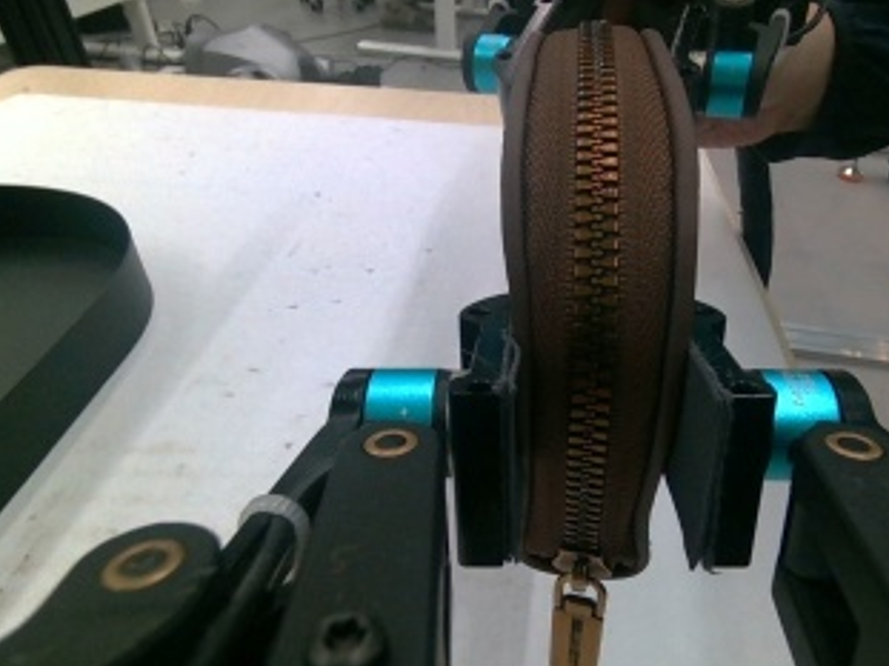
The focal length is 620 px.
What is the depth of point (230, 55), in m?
1.670
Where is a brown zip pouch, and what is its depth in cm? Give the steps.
Position in the image: (601, 175)
Opposite edges: (510, 301), (693, 301)
Span in the image = 693 - 510 = 183 px
Physical span ≈ 2.6 cm
Distance from the camera = focal length × physical span / span in the image = 620 × 2.6 / 183 = 8.8 cm
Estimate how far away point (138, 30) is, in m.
2.212
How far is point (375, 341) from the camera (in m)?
0.268
